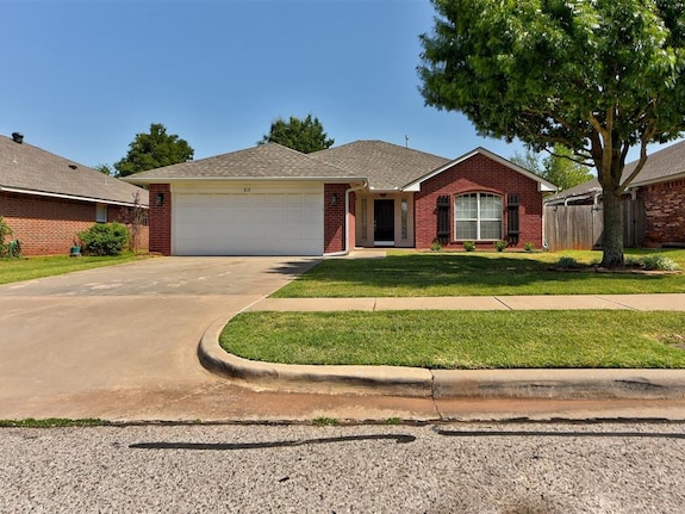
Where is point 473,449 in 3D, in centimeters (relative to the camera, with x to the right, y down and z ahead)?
(88, 128, 286)

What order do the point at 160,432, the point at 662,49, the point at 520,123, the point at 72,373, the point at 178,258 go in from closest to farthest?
the point at 160,432 → the point at 72,373 → the point at 662,49 → the point at 520,123 → the point at 178,258

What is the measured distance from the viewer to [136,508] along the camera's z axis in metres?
2.31

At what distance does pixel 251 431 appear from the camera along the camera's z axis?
126 inches

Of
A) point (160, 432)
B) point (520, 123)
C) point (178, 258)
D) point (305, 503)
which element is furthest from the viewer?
point (178, 258)

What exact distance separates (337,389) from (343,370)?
180 mm

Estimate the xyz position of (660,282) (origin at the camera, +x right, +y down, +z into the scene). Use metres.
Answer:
(6.41, 0.50, 8.51)

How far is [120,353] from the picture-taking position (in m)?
4.94

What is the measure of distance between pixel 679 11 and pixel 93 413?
35.3 ft

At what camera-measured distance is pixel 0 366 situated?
4.59 metres

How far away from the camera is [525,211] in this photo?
18.4 meters

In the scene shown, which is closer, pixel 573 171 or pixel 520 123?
pixel 520 123

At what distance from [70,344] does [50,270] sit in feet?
27.3

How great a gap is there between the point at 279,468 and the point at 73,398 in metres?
2.27

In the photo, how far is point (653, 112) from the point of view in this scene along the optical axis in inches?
350

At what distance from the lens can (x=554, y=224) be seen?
1853cm

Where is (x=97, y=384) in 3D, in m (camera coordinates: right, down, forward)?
(-2.30, 1.19, 4.12)

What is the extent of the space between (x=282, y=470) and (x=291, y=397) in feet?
3.67

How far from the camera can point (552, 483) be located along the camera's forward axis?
245 centimetres

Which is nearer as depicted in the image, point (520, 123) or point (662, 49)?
point (662, 49)

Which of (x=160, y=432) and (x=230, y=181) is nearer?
(x=160, y=432)

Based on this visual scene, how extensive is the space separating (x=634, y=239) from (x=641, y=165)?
10.9m

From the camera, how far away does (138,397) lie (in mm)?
3824
